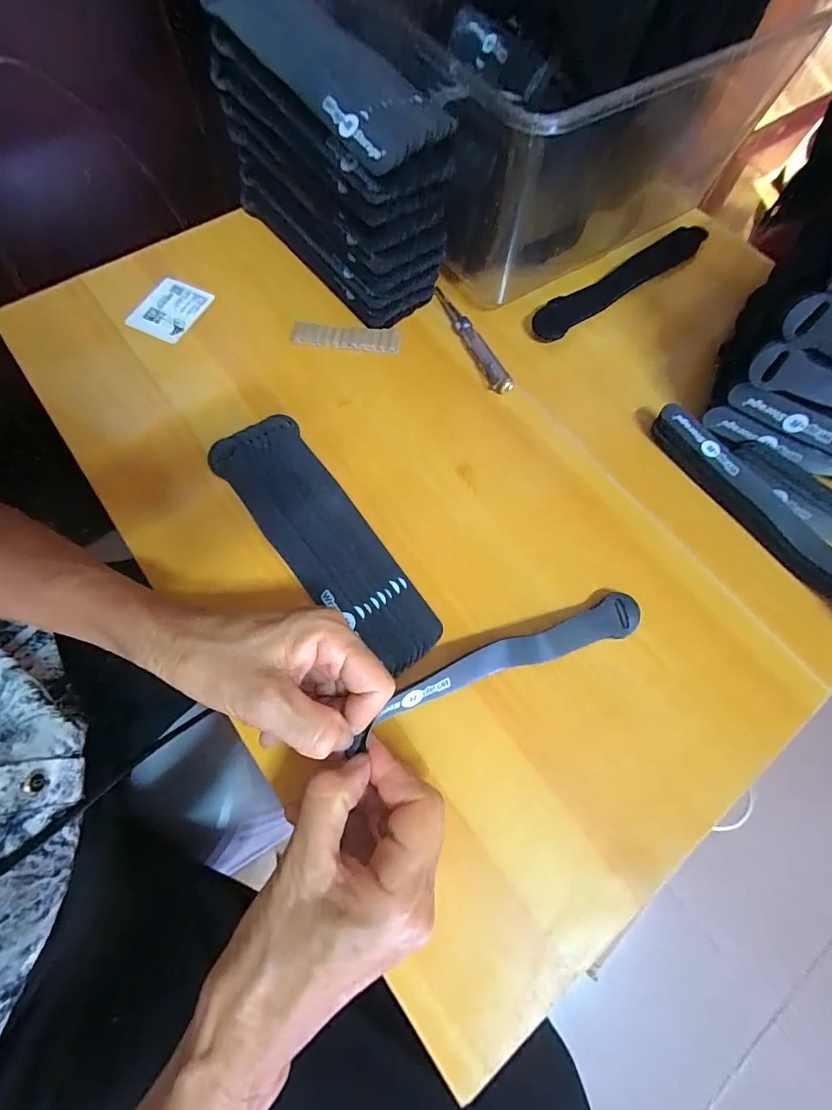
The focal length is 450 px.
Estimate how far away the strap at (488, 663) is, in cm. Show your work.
Edges: (355, 738), (639, 615)
Real span ≈ 18.4 cm
Span in the image = √((639 - 355)² + (738 - 615)²) = 309 px
Distance from the camera = focal length · real span / span in the image = 450 · 18.4 / 309 = 26.8 cm
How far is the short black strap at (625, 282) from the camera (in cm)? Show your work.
Edges: (530, 334), (704, 228)
Real span ≈ 17.8 cm
Span in the image = √((704 - 530)² + (334 - 228)²) = 204 px
Distance from the camera = focal length · real span / span in the image = 450 · 17.8 / 204 = 39.3 cm
